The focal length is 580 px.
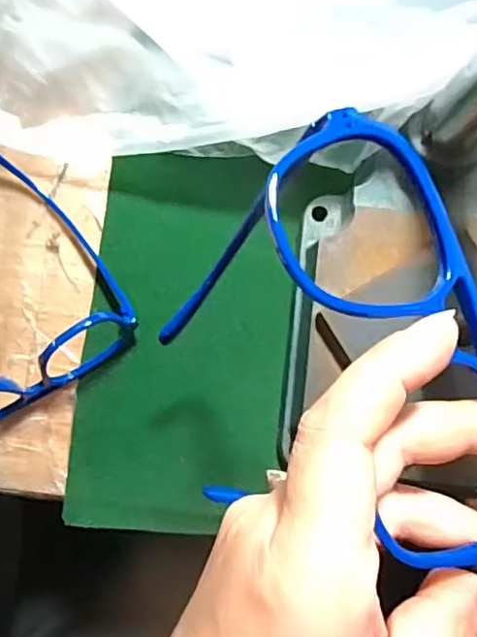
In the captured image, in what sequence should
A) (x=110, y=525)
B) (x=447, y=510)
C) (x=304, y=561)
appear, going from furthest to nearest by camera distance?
(x=110, y=525)
(x=447, y=510)
(x=304, y=561)

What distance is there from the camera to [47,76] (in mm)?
308

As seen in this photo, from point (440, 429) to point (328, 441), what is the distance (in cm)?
4.1

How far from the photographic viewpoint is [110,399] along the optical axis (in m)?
0.304

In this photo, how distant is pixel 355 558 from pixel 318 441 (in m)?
0.026

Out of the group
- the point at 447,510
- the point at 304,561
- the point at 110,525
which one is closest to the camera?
the point at 304,561

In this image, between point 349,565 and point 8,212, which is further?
point 8,212

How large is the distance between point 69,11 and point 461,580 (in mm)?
304

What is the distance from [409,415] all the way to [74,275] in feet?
0.697

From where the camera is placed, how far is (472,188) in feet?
1.042

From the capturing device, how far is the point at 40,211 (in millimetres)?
316

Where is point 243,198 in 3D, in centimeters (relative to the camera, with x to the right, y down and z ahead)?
(0.1, -6.5, 33.0)

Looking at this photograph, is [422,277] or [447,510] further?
[422,277]

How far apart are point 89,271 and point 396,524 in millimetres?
213

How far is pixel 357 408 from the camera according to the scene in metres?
0.133

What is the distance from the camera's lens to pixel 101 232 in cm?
31.8

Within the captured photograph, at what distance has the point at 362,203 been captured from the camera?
0.307 m

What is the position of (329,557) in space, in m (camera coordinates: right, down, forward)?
(0.019, 0.052, 0.126)

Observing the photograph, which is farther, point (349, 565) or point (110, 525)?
point (110, 525)

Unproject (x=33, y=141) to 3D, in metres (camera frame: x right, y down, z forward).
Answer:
(-0.114, -0.097, 0.315)

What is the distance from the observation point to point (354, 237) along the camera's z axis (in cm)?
30.1

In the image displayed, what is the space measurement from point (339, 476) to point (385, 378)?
25 mm

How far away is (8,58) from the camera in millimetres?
303
